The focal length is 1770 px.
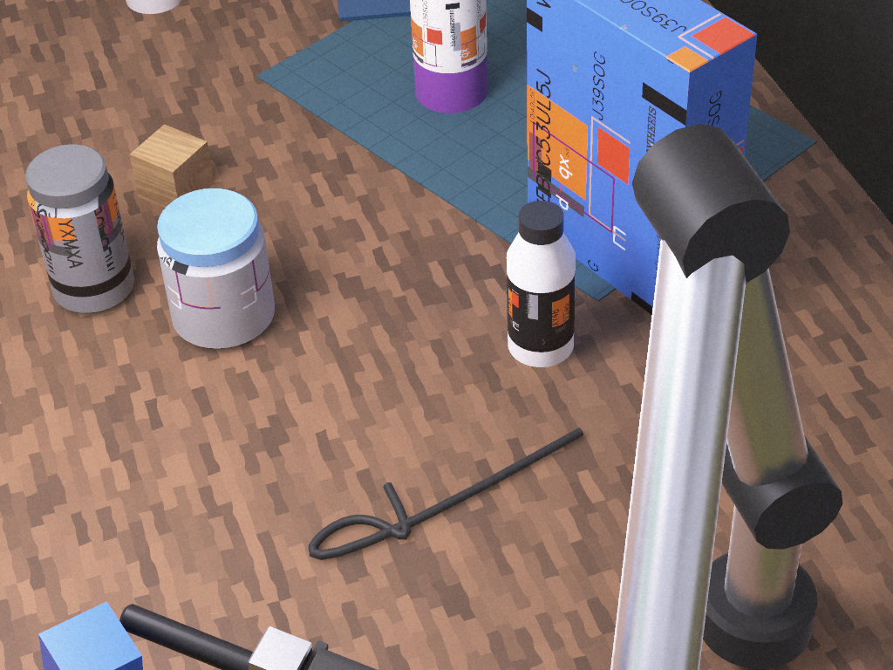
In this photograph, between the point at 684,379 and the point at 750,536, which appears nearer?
the point at 684,379

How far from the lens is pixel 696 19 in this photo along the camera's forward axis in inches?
44.80

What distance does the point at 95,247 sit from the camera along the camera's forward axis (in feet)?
4.091

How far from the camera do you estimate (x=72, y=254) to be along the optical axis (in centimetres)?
124.6

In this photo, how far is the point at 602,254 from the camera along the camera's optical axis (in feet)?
4.208

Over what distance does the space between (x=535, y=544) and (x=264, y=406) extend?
0.222 metres

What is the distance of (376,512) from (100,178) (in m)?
0.303

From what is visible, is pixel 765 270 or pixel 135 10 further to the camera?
pixel 135 10

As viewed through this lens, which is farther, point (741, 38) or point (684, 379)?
point (741, 38)

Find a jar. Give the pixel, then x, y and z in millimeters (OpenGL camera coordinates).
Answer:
[79, 229], at (-255, 74, -1231)

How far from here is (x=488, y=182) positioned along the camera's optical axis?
1.380m

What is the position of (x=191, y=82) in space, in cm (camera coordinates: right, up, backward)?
(-21.4, 21.2, -148.9)

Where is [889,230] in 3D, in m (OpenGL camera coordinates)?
(0.332, 0.078, -1.327)

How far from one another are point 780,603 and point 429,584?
8.61 inches

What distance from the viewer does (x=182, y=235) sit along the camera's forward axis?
120.8 centimetres

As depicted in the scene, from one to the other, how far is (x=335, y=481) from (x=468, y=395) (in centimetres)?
11.6

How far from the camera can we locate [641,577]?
2.674ft

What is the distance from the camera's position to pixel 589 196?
4.132 feet
